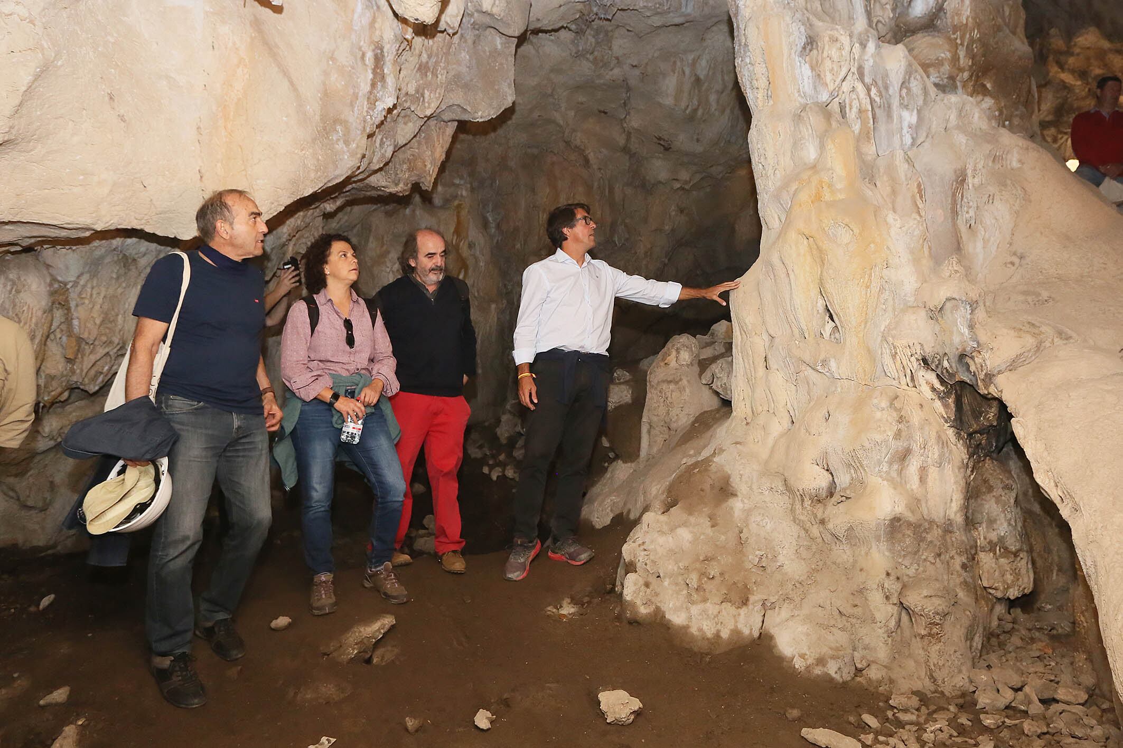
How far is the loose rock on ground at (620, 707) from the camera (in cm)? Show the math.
Endpoints: (599, 707), (642, 707)
Actual size ≈ 19.2 cm
Size in pixels = 642 - 599 = 43 px
Focal length ≈ 830 px
Depth = focal length × actual size / size in pixels = 830 × 19.2 / 43 = 370.6 cm
